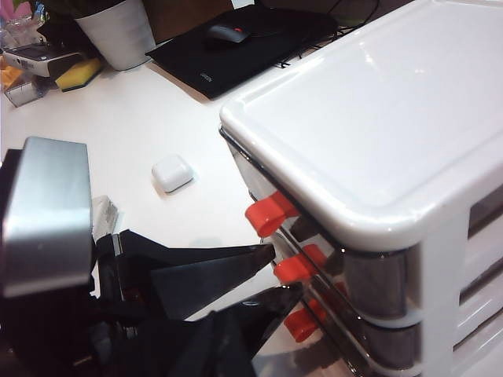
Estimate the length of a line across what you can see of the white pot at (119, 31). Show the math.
True size ≈ 13.1 cm
Edge pixels: (96, 46), (149, 25)
Size in pixels = √((149 - 96)² + (46 - 25)²) = 57 px
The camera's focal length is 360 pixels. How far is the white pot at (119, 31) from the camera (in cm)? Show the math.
Depth = focal length × true size / size in pixels = 360 × 13.1 / 57 = 82.7 cm
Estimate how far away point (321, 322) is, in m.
0.218
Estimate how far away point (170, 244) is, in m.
0.365
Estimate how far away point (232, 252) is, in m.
0.204
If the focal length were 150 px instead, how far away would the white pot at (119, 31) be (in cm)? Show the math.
Depth = focal length × true size / size in pixels = 150 × 13.1 / 57 = 34.5 cm
